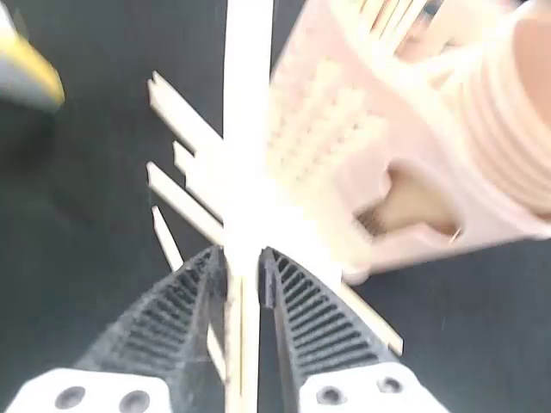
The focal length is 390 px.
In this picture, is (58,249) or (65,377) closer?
(65,377)

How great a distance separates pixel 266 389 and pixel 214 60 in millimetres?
256

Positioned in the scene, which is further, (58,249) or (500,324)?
(500,324)

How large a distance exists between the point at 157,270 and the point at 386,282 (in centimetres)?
17.5

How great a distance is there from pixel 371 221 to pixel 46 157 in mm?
222

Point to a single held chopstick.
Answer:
(248, 103)

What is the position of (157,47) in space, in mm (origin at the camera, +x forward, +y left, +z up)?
(316, 91, 124)

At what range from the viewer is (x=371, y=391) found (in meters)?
0.07

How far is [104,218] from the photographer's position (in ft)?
0.88

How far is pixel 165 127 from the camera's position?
29.8cm

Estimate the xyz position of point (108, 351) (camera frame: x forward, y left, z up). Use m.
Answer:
(0.085, 0.035, -0.033)

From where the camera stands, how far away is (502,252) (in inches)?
13.63

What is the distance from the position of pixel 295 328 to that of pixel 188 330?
0.03 metres

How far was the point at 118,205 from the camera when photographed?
271 millimetres

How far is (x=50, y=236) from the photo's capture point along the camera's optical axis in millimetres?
256

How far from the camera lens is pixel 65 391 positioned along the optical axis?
0.07 meters

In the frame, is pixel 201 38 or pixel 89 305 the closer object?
pixel 89 305

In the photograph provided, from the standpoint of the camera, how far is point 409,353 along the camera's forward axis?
295 millimetres
